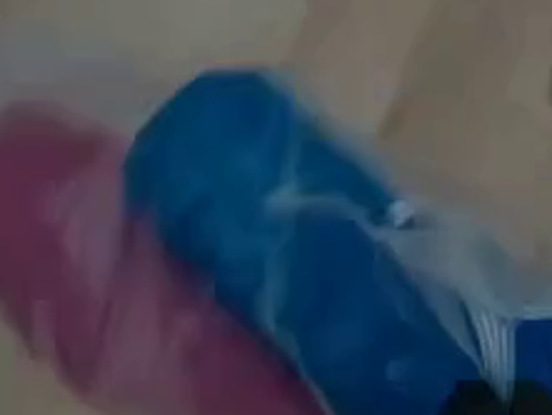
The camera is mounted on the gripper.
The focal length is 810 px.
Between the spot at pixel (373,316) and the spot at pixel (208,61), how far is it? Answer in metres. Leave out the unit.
0.186
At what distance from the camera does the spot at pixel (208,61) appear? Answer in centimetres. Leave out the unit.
30.3
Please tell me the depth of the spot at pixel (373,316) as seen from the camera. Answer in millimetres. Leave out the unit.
135
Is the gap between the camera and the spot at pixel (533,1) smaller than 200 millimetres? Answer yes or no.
No
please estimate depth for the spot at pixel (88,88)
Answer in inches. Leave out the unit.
11.5
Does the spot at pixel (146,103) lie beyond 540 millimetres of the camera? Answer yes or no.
No
